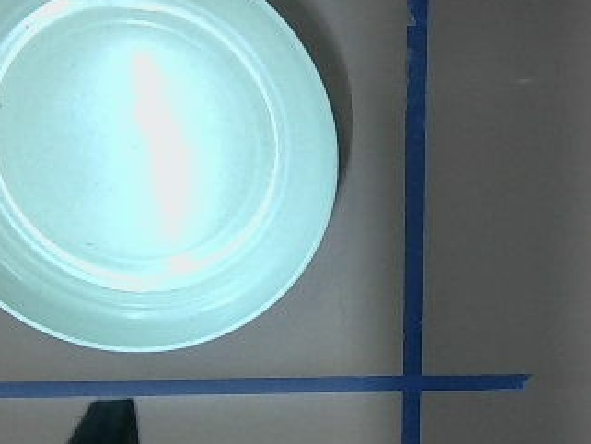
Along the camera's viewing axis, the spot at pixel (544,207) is 42.0 cm out.
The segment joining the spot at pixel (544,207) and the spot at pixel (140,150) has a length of 19.8 cm.
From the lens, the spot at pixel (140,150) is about 41.4 cm away.
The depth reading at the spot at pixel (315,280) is 44.1 cm.
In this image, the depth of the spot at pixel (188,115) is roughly 40.6 cm.
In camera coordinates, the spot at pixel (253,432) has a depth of 47.6 cm.
